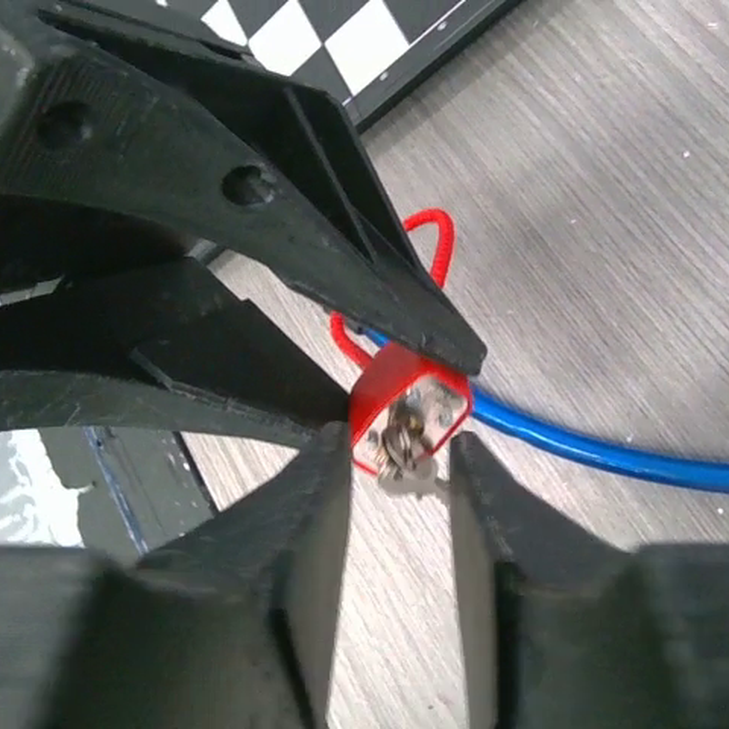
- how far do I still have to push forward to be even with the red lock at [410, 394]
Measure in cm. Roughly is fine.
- Estimated 1 cm.
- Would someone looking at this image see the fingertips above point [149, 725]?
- Yes.
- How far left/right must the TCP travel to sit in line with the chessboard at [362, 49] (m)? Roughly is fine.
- 0.02 m left, approximately.
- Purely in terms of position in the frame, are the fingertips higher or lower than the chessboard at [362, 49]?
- In the frame, the fingertips appear lower than the chessboard at [362, 49].
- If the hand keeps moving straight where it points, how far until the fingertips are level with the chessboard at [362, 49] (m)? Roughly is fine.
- It's 0.24 m.
